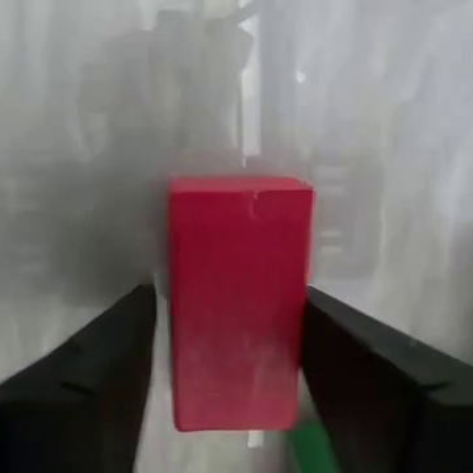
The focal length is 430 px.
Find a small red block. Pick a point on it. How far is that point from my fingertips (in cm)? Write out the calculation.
Where the fingertips would meet: at (219, 308), depth ≈ 10.9 cm
Small red block: at (239, 217), depth ≈ 8.3 cm
Forward = object depth - fingertip depth = 8.3 - 10.9 = -2.6 cm
Right of the fingertips ≈ 0.1 cm
Down from the fingertips ≈ -2.2 cm
Distance = √(forward² + right² + down²) = √((-2.6)² + 0.1² + (-2.2)²) = 3.4 cm
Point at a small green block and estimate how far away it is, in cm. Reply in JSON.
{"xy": [306, 438], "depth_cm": 11.8}
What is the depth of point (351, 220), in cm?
10.1
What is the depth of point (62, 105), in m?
0.091
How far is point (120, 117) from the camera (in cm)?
9.2
